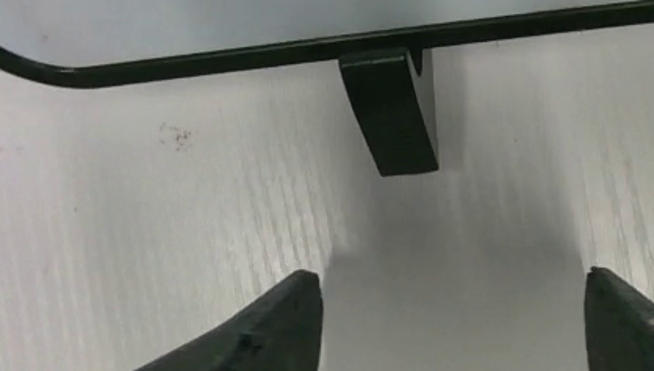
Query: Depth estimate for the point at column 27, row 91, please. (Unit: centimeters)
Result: about 17.9 cm
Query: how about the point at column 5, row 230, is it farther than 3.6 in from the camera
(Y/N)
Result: Y
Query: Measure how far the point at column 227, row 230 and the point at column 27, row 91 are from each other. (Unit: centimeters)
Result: about 5.9 cm
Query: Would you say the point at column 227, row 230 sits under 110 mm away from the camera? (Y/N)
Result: N
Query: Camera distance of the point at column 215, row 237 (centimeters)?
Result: about 16.9 cm
